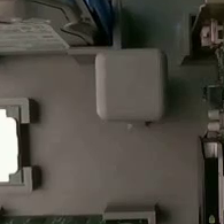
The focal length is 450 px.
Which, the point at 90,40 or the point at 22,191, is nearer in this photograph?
the point at 90,40

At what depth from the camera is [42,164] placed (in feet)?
1.079

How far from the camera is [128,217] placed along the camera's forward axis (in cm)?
29.7

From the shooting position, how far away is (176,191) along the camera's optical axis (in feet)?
1.049

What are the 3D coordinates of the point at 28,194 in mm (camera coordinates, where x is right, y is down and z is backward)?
(-60, 60, -328)

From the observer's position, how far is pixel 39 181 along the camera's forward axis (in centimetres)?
32.8

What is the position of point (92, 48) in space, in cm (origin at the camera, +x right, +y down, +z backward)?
(-1.2, -3.9, -29.2)

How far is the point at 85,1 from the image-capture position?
20.4 centimetres

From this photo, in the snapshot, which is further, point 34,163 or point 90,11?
point 34,163

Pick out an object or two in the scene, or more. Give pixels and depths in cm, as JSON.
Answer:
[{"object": "gpu", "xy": [212, 203], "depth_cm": 24.6}, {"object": "memory stick", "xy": [49, 222], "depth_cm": 31.2}, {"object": "grey block", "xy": [130, 83], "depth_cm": 18.5}]

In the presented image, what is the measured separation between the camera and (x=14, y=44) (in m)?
0.283

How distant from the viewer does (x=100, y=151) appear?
0.326 m

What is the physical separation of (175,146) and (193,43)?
0.076 metres

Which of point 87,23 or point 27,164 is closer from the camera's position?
point 87,23

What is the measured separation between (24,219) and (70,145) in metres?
0.061

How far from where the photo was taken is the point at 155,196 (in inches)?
12.64

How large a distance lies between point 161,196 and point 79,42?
0.401 ft

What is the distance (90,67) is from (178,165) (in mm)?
94
